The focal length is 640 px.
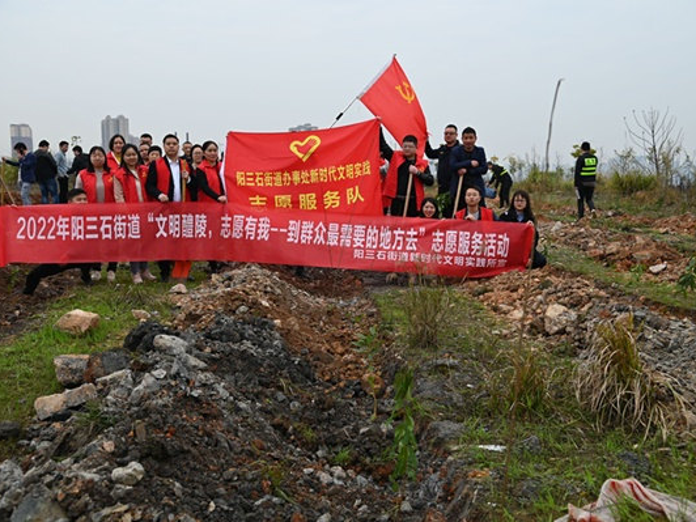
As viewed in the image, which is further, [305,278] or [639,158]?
[639,158]

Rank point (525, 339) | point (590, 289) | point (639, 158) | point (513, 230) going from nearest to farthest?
point (525, 339)
point (590, 289)
point (513, 230)
point (639, 158)

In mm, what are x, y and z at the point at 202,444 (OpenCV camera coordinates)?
(-729, 916, 3196)

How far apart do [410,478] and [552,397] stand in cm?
103

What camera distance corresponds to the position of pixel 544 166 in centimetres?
195

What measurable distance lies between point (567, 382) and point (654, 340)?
1.22m

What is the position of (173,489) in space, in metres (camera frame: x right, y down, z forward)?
(-0.77, 1.01, 2.81)

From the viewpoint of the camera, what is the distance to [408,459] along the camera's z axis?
3175mm

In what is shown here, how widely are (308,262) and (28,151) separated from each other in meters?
6.74

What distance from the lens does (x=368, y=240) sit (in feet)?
24.0

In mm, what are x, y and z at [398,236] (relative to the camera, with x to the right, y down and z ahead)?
(577, -285, 7273)

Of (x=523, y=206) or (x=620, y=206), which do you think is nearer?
(x=523, y=206)

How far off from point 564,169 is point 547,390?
1916cm

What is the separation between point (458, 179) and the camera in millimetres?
7842

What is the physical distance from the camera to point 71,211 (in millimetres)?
6953

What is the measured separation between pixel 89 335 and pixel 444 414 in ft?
9.24

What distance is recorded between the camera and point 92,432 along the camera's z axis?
324cm

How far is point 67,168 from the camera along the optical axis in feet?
41.3

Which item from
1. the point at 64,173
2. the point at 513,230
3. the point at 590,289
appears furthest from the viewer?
the point at 64,173

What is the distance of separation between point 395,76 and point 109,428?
6120mm

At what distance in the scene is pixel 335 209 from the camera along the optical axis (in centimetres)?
743

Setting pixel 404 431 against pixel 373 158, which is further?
pixel 373 158

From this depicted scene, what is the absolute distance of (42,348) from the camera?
466 cm
